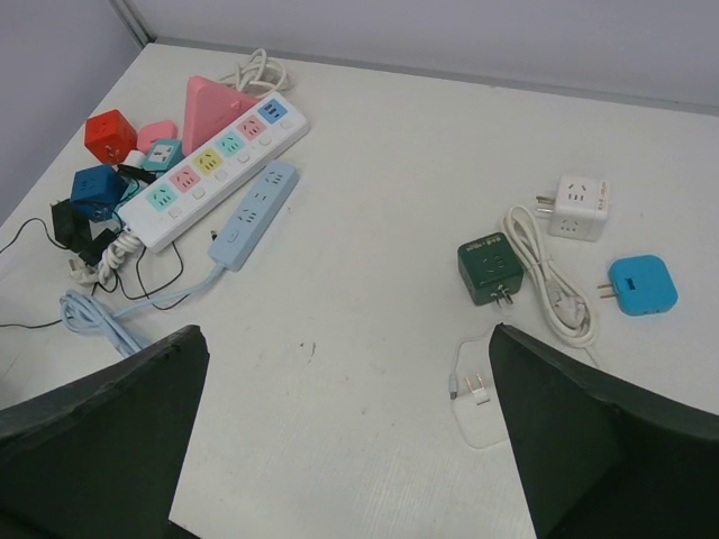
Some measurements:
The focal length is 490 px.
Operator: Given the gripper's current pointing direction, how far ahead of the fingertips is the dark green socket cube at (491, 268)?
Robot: 256 millimetres from the fingertips.
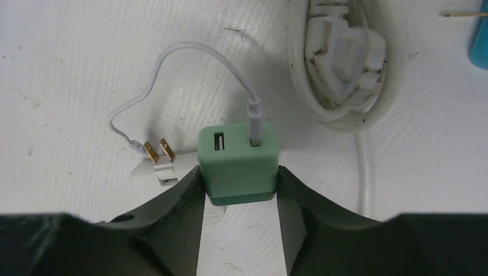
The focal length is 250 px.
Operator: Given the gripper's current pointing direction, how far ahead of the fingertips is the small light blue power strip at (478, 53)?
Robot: 26 millimetres from the fingertips.
